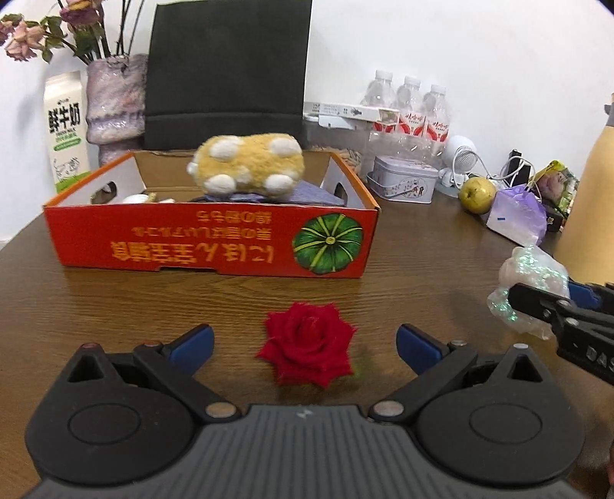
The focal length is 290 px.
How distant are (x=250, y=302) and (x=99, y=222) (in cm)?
15.6

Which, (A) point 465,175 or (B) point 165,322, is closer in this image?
(B) point 165,322

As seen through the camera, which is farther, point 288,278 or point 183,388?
point 288,278

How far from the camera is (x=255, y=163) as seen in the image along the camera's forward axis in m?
0.23

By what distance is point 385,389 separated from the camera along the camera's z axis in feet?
0.54

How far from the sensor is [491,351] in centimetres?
19.0

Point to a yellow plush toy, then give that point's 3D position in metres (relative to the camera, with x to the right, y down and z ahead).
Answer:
(250, 165), at (-0.047, -0.077, 0.232)

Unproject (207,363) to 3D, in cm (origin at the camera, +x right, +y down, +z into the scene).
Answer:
(-6.4, 7.0, 16.9)

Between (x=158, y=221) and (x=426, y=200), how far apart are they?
0.43m

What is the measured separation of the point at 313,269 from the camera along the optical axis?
25.1cm

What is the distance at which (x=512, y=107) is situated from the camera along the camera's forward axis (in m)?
0.50

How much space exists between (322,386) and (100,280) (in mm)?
224

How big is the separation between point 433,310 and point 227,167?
216 millimetres

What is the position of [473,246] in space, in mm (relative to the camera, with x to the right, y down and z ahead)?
(233, -13, 348)

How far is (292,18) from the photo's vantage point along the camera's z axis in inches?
12.05

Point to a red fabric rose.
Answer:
(309,344)

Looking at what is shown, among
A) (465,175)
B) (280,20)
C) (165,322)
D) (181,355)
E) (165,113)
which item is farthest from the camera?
(465,175)

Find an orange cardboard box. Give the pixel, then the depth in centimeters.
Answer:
[211, 238], 22.7 centimeters

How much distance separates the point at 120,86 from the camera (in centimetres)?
31.8

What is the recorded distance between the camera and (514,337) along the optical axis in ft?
0.67
